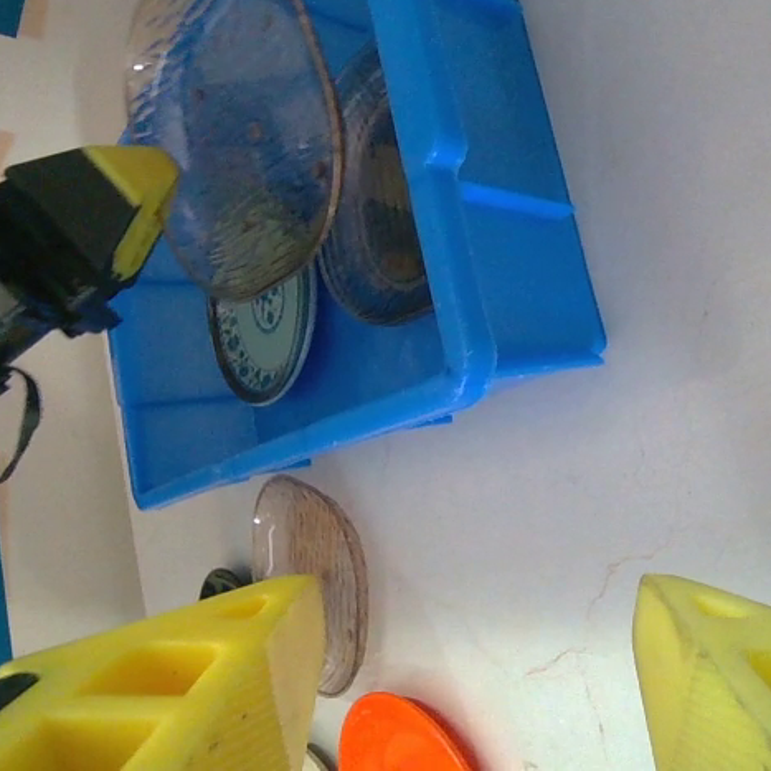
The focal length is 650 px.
which way does the round teal-patterned plate located at (263, 337) need to move to get to the bright blue plastic bin located at (515, 312)? left or right?
Answer: Right.
Would the fingertips undershoot the round teal-patterned plate located at (263, 337) if the gripper advanced 7 inches?
Answer: Yep.
Is the round teal-patterned plate located at (263, 337) a place that the bright blue plastic bin located at (515, 312) reaches by moving closer to the camera or farther from the camera?
Answer: Farther.
